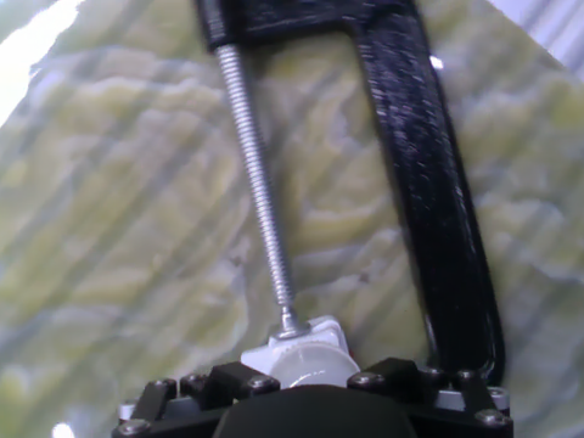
Query: In this picture, how far from the camera is pixel 466,253? (Unit: cm)
Result: 33.4 centimeters from the camera.
Query: In this picture, how far from the camera is the screw at 259,183? (Unit: cm)
Result: 32.3 centimeters from the camera.
Query: In this picture, how far from the camera is pixel 13,200? (Unit: cm)
Result: 35.1 centimeters from the camera.
Query: In this picture, how far from the camera is pixel 250,156? (Unit: cm)
Result: 32.3 centimeters from the camera.
Query: In this picture, how far from the camera is pixel 443,37? (Unit: cm)
Result: 34.6 centimeters from the camera.
